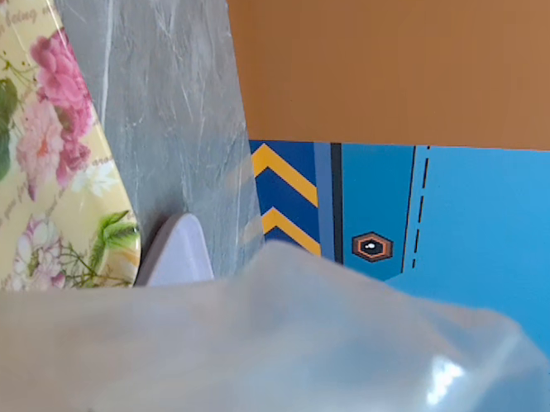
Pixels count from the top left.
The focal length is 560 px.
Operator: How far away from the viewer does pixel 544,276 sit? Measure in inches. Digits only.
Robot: 23.5
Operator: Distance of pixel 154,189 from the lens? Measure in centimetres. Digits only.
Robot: 34.0
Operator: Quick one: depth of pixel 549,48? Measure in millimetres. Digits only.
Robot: 442
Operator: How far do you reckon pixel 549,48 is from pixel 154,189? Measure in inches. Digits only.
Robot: 11.7
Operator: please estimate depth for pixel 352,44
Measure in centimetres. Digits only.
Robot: 47.2
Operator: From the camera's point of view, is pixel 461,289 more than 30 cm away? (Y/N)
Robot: Y
